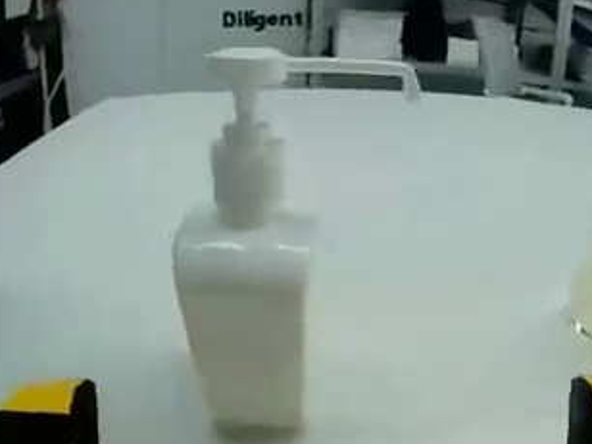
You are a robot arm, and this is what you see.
Depth reading at pixel (x=379, y=193)?
Answer: ~48.3 centimeters
What's the depth to the wide white desk seen at (x=441, y=246)?
Answer: ~37.4 centimeters
What distance is pixel (x=444, y=58) from the camera at?
Answer: ~237.7 centimeters
How far is pixel (x=518, y=400) from me, looking through this camera?
Answer: ~21.2 centimeters
How much distance separates the camera from pixel (x=212, y=433)?
Answer: ~20.8 centimeters
What's the camera's distance to pixel (x=123, y=123)?
Answer: ~81.3 centimeters
Please report the distance between the lens and the white pump bottle seen at (x=243, y=266).
Answer: ~16.2 centimeters
